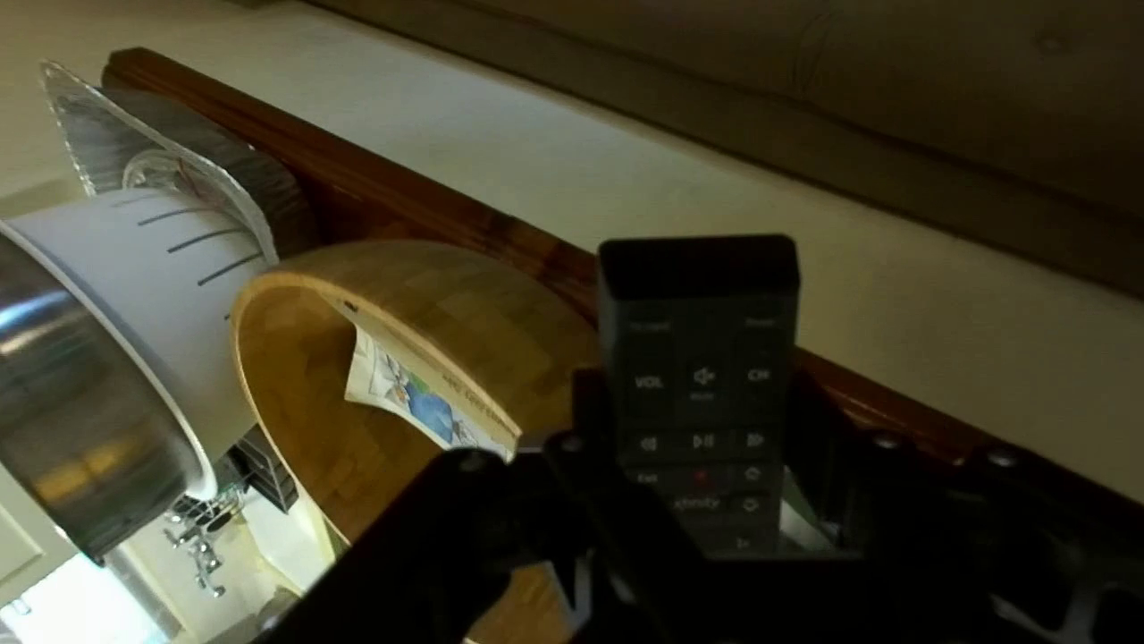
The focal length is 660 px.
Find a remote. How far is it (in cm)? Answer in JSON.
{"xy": [702, 358], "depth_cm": 15.0}
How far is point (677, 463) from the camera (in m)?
0.159
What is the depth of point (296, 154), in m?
0.478
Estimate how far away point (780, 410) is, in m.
0.155
